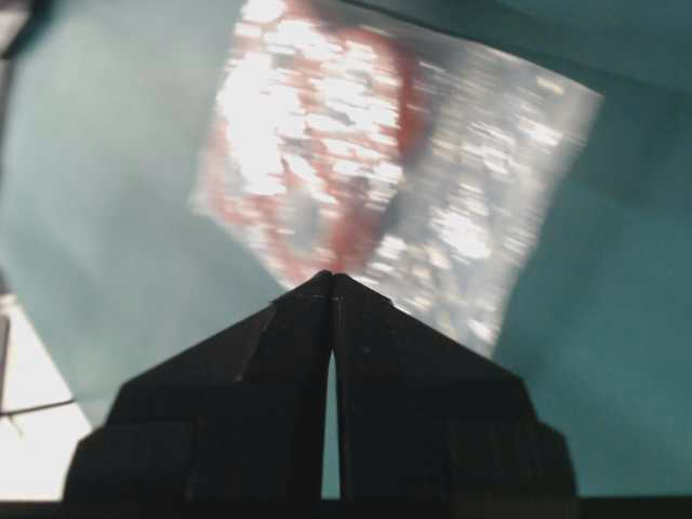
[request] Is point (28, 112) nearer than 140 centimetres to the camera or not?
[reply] yes
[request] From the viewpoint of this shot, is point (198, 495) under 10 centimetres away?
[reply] yes
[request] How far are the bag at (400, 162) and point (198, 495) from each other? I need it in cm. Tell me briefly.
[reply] Close to 24.3 centimetres.
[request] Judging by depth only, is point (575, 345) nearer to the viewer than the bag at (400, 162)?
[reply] yes
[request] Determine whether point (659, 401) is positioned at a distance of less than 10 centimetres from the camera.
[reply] no
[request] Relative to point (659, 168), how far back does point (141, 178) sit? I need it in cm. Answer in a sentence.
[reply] That's about 25.4 centimetres.
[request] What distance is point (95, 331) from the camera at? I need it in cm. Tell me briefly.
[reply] 54.5 centimetres.
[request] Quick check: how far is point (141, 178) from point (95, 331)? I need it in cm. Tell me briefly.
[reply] Just about 13.9 centimetres.
